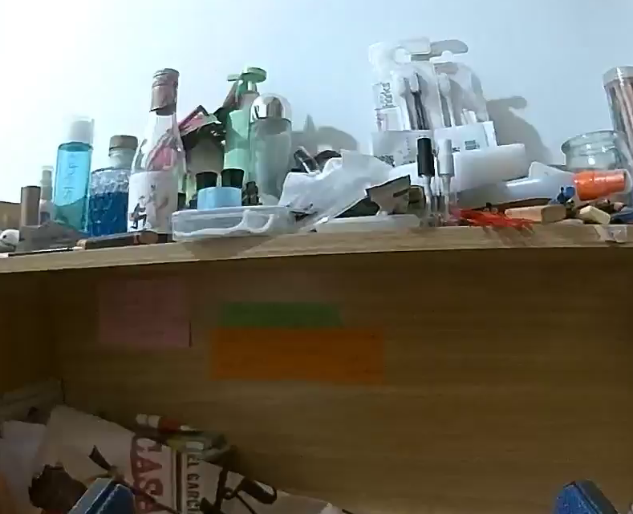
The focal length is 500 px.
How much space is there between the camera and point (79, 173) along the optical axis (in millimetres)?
530

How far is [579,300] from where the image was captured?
18.82 inches

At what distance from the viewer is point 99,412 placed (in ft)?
2.05

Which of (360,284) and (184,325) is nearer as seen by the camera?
(360,284)

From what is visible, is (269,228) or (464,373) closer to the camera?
(269,228)

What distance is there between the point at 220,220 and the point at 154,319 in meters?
0.32

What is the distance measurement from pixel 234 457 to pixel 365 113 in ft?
1.46

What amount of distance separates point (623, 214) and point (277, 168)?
304 mm

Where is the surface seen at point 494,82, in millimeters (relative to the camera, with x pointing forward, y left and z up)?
(535, -204, 214)

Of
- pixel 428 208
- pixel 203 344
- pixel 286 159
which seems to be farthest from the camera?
pixel 203 344

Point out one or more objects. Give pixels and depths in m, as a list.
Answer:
- wooden shelf (359, 242): 0.326 m

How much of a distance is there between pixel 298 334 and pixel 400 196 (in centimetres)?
28.6

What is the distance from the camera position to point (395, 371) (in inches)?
20.77

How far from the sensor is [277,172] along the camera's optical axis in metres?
0.47

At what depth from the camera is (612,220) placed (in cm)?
29.7

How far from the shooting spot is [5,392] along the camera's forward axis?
53.3 cm

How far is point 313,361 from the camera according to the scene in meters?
0.55

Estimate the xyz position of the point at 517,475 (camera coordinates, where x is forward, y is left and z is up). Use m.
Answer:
(0.481, -0.225, -0.239)
